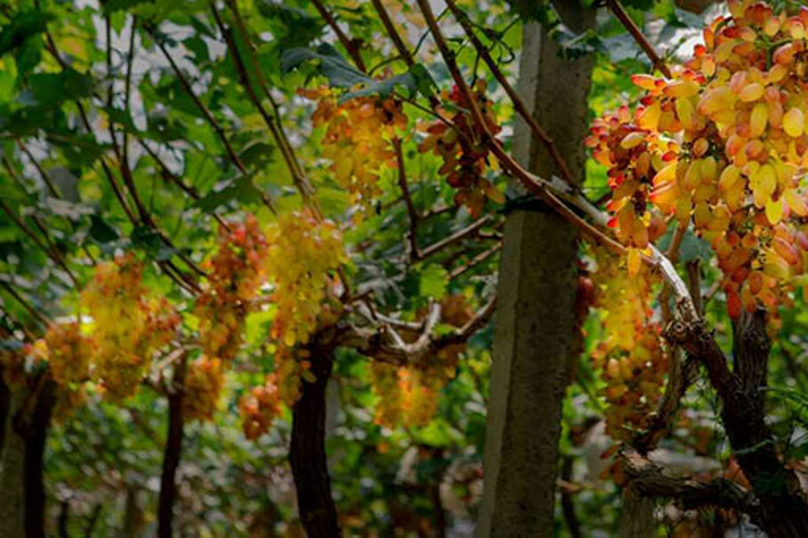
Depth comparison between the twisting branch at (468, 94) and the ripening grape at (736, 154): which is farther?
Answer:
twisting branch
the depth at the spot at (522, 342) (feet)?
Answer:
7.7
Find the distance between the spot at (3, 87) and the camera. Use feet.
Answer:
10.5
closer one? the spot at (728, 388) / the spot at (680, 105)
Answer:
spot at (680, 105)
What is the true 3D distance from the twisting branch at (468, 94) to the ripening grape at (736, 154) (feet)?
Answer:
2.1
